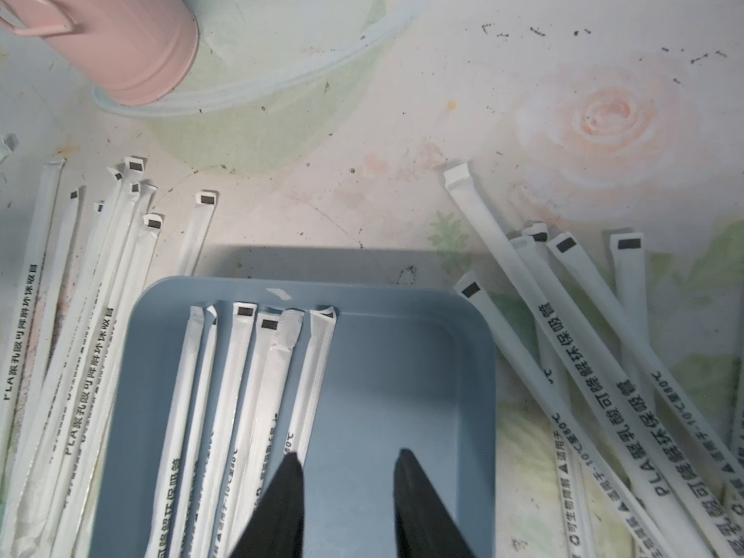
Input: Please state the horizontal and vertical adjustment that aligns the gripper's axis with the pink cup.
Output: left by 14.2 cm; up by 13.0 cm
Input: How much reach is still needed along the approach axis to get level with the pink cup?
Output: about 18.7 cm
